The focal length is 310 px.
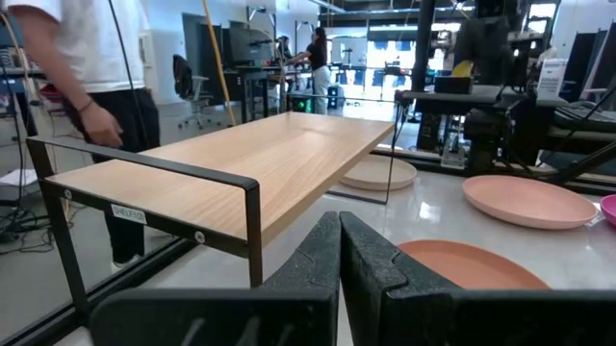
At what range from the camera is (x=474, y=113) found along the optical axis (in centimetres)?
66.9

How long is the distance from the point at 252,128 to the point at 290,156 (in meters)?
0.147

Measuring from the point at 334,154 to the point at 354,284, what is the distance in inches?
10.15

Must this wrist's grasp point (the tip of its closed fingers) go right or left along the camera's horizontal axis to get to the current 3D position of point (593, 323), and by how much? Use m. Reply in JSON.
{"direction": "right", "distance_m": 0.022}

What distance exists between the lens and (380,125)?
479 millimetres

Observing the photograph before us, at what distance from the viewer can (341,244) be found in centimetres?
8.3

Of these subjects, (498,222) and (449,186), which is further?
(449,186)

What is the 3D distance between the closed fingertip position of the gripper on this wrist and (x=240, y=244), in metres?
0.090

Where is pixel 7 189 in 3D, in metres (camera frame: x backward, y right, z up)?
(-2.079, -2.043, -0.089)

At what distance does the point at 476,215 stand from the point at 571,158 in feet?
1.978

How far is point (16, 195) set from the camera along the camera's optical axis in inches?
79.73

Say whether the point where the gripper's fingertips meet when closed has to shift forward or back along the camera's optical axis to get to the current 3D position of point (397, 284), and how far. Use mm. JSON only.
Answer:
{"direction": "back", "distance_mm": 51}

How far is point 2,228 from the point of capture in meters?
1.854

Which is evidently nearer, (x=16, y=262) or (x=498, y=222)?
(x=498, y=222)

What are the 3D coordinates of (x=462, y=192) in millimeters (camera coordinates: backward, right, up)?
(-605, 296, -31)

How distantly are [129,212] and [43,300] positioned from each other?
165.7 cm

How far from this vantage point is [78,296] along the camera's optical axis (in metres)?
0.283

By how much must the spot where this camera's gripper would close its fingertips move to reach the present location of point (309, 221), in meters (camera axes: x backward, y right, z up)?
(-0.379, -0.012, -0.051)

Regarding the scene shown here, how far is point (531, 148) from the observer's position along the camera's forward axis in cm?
91.0

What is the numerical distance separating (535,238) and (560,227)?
0.047 meters

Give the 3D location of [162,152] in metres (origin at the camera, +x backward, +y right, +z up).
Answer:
(-0.327, -0.156, 0.026)

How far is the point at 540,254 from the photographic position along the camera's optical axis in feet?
1.351

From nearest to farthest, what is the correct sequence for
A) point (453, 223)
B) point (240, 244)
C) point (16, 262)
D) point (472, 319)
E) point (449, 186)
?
point (472, 319), point (240, 244), point (453, 223), point (449, 186), point (16, 262)

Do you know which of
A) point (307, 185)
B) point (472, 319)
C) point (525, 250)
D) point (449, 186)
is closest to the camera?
point (472, 319)

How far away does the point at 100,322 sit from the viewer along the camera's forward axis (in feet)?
0.115

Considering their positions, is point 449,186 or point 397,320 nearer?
point 397,320

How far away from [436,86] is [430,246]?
0.803 metres
